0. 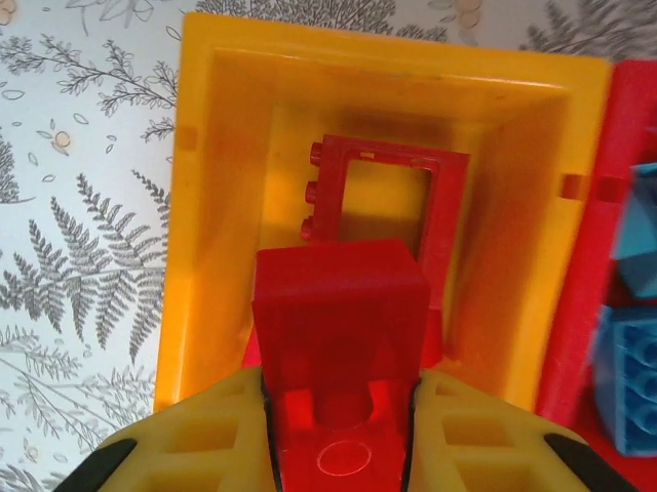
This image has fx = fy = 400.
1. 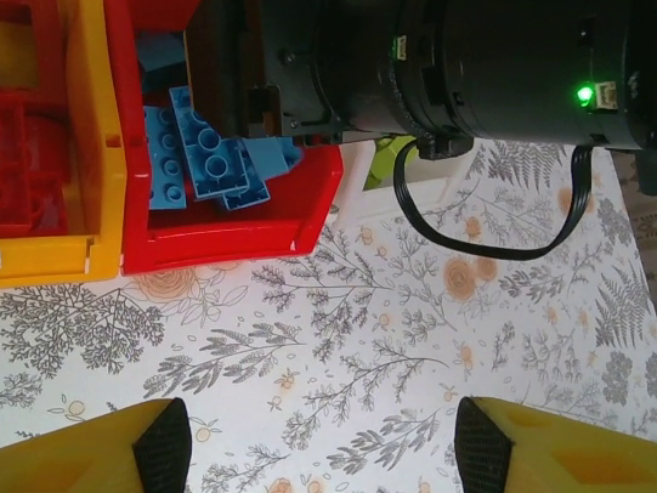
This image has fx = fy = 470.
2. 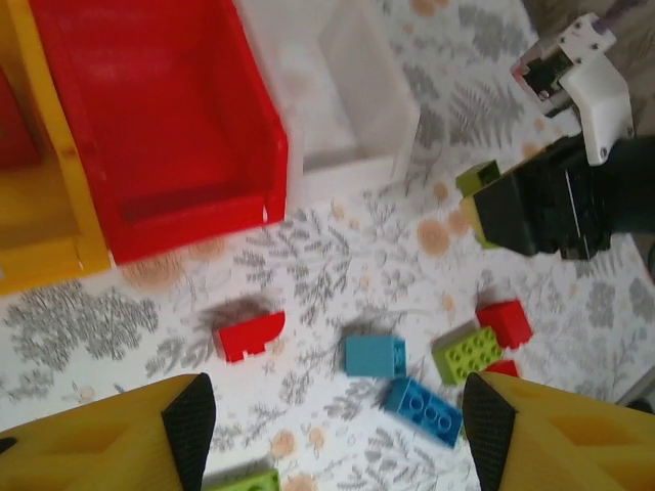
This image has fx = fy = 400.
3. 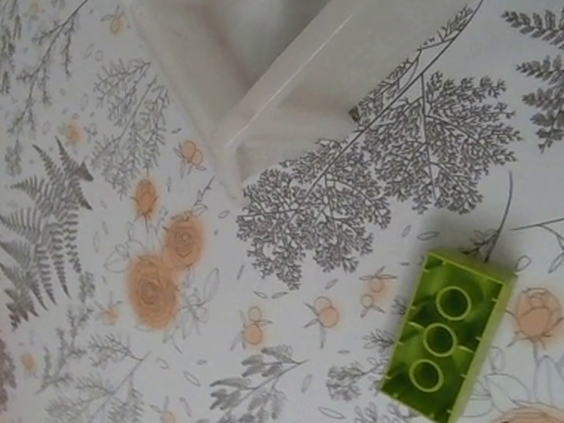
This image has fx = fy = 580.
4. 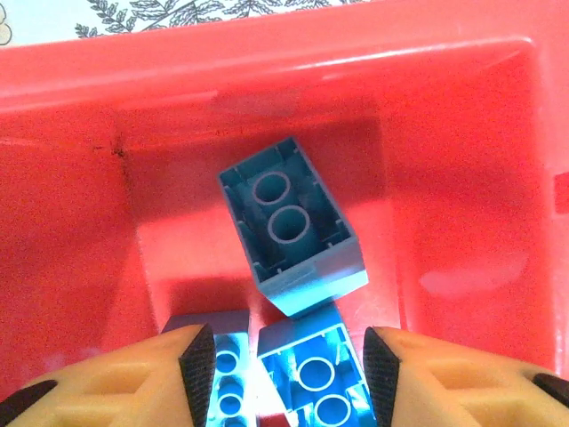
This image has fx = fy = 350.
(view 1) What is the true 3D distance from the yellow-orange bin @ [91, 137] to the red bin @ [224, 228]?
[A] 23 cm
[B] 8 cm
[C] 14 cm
[B] 8 cm

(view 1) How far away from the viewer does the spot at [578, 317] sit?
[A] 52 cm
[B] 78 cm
[A] 52 cm

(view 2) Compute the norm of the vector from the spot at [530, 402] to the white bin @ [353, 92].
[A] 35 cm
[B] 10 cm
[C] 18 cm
[A] 35 cm

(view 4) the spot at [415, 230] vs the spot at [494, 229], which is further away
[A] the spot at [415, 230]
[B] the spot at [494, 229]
[A] the spot at [415, 230]

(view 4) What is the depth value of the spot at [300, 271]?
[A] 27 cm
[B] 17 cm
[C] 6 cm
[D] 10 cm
[D] 10 cm

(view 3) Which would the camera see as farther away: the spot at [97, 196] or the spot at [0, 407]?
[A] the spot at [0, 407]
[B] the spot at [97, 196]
[A] the spot at [0, 407]

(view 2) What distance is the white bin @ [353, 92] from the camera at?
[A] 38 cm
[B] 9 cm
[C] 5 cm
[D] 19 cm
[A] 38 cm

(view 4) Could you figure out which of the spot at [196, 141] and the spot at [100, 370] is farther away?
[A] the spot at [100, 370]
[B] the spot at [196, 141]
[B] the spot at [196, 141]

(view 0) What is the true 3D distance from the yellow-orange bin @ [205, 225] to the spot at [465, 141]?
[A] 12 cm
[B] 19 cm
[A] 12 cm

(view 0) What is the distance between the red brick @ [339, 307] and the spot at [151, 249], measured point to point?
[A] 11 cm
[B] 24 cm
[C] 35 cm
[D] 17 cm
[D] 17 cm

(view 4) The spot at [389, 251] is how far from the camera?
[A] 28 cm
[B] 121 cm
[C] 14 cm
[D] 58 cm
[C] 14 cm

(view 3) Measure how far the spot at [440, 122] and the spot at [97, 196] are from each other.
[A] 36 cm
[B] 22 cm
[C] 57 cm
[B] 22 cm

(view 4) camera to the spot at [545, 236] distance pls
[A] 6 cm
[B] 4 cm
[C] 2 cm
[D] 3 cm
[A] 6 cm

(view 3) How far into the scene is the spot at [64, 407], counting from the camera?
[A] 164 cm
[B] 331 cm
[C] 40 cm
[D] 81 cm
[C] 40 cm

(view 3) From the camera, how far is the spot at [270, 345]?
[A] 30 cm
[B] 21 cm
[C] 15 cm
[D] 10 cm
[A] 30 cm

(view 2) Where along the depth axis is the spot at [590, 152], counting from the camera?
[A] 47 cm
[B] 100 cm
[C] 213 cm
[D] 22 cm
[D] 22 cm

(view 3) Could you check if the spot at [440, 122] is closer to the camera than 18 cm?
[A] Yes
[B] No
[B] No

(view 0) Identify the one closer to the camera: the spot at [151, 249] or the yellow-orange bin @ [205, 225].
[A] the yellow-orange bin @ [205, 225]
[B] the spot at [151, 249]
[A] the yellow-orange bin @ [205, 225]

